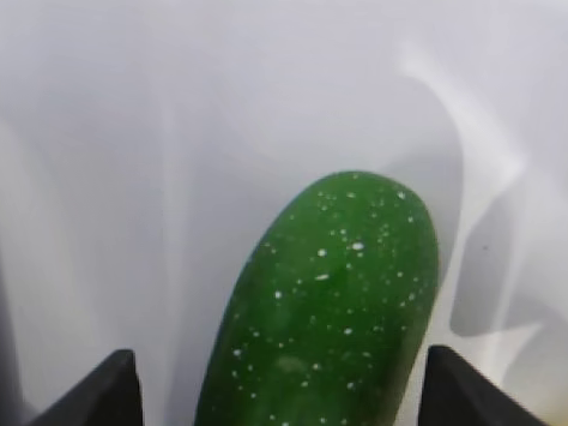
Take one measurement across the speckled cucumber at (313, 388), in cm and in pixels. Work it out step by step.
Real span ≈ 4.2 cm
Endpoints: (213, 353), (394, 417)
Span in the image = sqrt((394 - 213)^2 + (417 - 353)^2) = 192 px
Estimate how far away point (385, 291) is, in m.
0.113
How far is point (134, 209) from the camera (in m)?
0.177
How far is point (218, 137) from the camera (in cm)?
15.7
